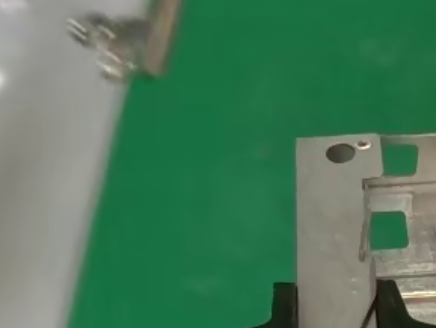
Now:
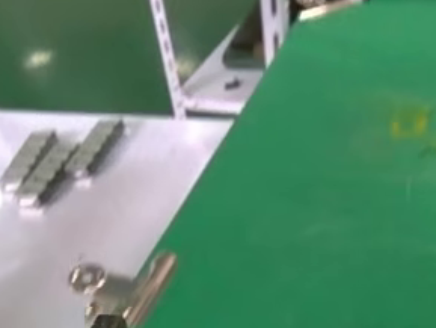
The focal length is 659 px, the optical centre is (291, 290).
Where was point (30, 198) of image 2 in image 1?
out of view
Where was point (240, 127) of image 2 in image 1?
out of view
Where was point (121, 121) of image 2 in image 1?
out of view
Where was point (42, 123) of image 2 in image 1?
out of view
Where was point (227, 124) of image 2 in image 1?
out of view
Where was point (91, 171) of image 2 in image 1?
out of view
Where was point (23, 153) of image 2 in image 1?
out of view
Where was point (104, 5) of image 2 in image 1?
out of view
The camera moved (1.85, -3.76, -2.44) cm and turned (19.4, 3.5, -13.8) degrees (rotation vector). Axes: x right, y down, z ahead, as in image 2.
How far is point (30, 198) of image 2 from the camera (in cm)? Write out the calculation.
Same point in image 1: out of view, so can't triangulate
Depth: about 76.5 cm
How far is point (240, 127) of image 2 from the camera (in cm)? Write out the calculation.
Same point in image 1: out of view, so can't triangulate
Depth: about 61.3 cm
